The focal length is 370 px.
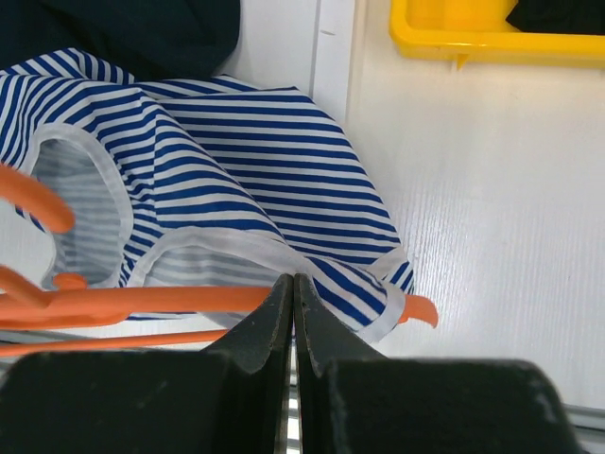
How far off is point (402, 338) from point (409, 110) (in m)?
0.202

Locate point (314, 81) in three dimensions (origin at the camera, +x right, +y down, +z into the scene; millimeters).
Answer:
(10, -125, 312)

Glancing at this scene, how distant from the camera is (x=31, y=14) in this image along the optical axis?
0.311m

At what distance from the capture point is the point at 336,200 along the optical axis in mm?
287

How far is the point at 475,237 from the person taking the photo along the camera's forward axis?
0.322 metres

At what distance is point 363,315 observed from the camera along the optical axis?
0.635 ft

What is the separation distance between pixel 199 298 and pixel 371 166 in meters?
0.218

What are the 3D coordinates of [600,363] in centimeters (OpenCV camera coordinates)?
(25.8, 11.5, 31.6)

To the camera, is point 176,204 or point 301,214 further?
point 301,214

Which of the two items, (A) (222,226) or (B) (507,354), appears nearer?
(A) (222,226)

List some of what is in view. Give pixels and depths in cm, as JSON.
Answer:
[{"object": "white table", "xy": [473, 189], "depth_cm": 31.9}, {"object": "dark navy cloth", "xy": [142, 24], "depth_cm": 30.0}]

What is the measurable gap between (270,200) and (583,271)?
0.273m

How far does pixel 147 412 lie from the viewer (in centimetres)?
3.1

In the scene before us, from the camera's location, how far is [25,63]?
262mm

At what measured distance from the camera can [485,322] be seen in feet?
1.065

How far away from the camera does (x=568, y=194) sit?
0.312 meters

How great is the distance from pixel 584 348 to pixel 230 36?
0.413m

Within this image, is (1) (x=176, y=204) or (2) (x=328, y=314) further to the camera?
(1) (x=176, y=204)
